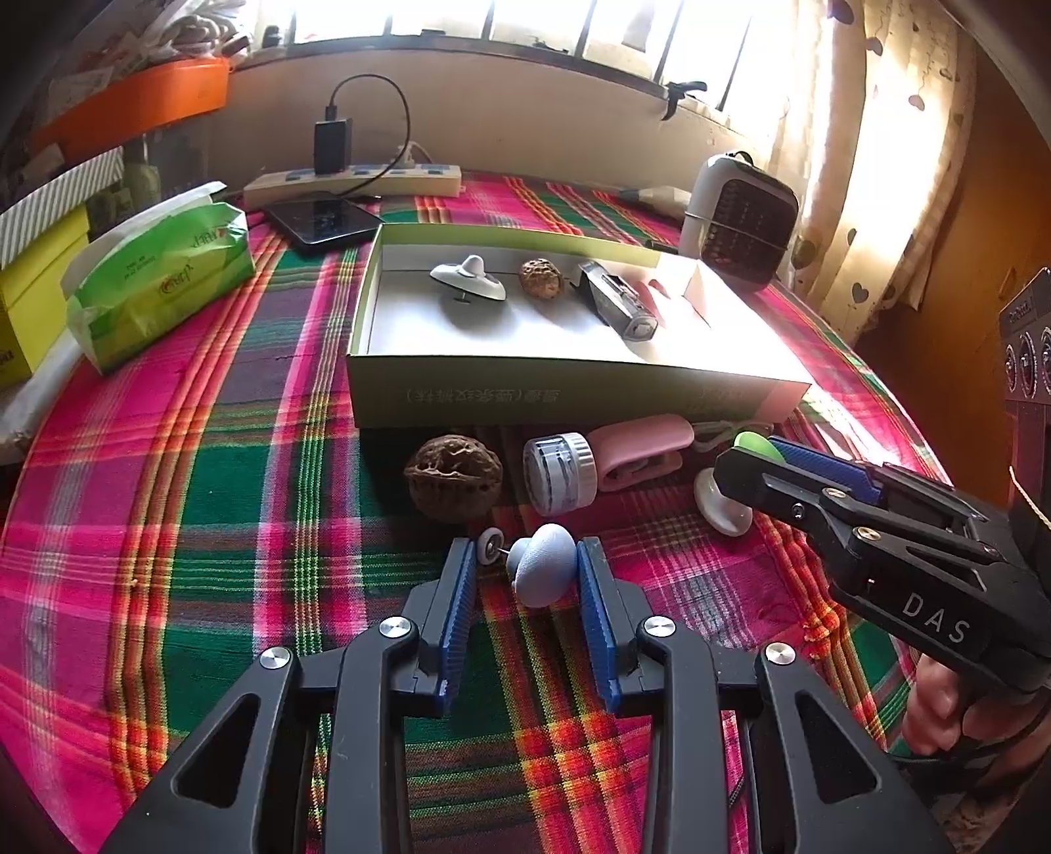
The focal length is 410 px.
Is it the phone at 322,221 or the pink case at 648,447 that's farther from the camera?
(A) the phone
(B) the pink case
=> (A) the phone
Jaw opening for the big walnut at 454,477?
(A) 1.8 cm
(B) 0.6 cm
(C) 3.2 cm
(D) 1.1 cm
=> (C) 3.2 cm
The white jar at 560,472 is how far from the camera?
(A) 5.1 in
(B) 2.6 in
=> (A) 5.1 in
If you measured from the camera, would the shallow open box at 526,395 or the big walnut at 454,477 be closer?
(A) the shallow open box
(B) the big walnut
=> (B) the big walnut
